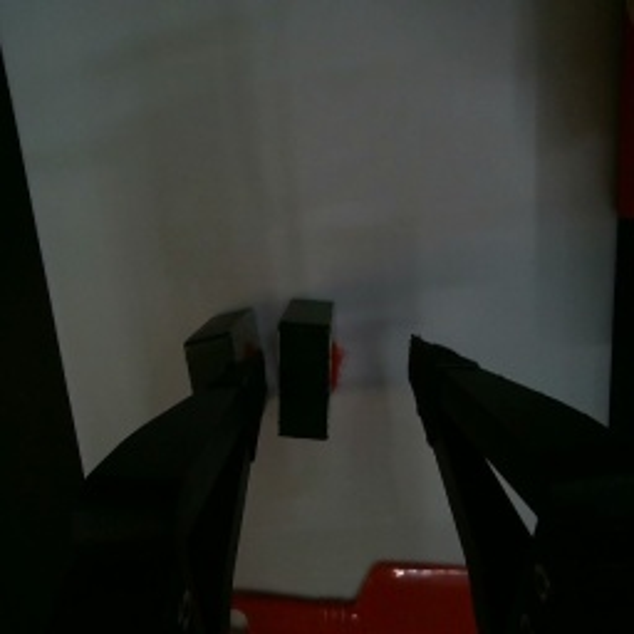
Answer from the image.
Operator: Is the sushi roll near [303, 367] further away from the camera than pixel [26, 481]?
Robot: no
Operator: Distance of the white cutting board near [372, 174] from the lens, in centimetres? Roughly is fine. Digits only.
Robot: 17
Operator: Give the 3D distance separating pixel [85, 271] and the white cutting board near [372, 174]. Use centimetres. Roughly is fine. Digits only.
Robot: 15
